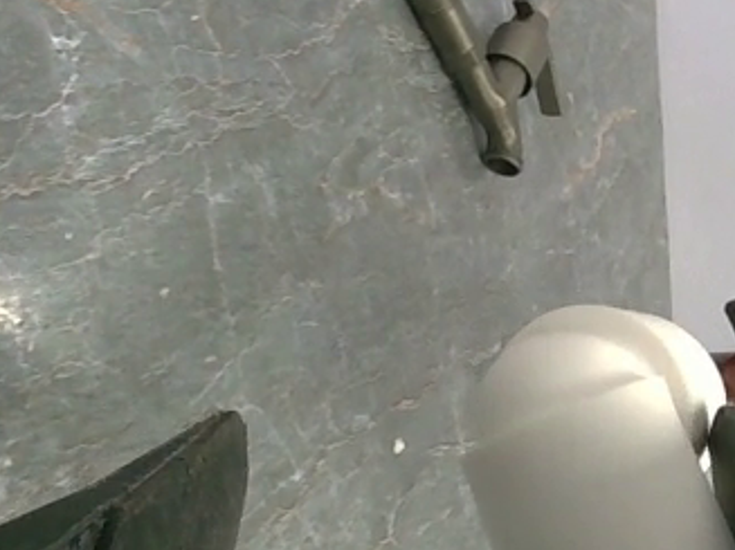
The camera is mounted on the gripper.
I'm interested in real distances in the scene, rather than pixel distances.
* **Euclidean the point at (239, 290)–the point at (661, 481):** 19.0 centimeters
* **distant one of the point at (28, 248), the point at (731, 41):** The point at (731, 41)
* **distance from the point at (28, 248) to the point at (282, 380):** 10.0 centimeters
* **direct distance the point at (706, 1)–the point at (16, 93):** 68.3 centimeters
